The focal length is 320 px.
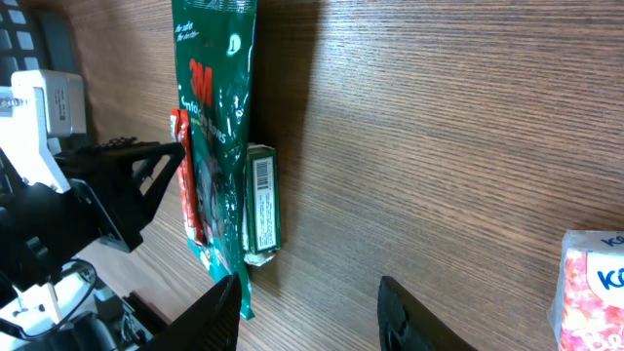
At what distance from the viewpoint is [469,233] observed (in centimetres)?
18.6

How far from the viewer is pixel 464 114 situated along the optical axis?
17.0 centimetres

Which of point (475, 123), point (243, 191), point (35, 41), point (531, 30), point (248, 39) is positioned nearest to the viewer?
point (531, 30)

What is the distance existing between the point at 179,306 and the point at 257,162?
1.138ft

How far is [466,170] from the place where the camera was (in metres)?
0.177

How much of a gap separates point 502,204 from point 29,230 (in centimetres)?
28.8

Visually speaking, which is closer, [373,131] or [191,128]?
[373,131]

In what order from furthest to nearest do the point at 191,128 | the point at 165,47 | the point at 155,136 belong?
the point at 155,136
the point at 165,47
the point at 191,128

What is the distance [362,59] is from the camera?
19.6 cm

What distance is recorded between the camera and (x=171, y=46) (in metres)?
0.308

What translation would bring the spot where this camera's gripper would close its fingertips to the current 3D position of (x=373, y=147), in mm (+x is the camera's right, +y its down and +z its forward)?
(43, -53, 113)

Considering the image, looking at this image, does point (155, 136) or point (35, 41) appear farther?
point (35, 41)

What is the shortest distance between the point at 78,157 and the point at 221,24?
142mm

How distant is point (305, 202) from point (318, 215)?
1.5 centimetres

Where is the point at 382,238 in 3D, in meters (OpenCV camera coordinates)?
(0.052, 0.045, 0.223)

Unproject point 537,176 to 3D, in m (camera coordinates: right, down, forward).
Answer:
(0.115, 0.001, 0.157)

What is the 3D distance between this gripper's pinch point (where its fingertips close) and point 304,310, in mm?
223

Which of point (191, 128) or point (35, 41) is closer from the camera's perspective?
point (191, 128)

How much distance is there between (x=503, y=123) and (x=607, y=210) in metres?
0.060

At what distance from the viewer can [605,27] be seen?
130mm

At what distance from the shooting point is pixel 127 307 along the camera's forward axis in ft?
1.882

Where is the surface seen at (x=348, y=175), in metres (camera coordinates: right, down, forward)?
(0.028, 0.001, 0.226)

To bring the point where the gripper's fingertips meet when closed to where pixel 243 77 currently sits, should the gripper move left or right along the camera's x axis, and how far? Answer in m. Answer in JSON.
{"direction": "left", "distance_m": 0.043}

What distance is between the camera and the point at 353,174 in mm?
223

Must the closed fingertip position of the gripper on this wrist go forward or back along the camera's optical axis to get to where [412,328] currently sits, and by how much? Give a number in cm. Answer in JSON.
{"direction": "back", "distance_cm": 3.1}

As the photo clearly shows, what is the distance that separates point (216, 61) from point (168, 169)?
4.39 inches

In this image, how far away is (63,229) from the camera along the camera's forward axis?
0.703 feet
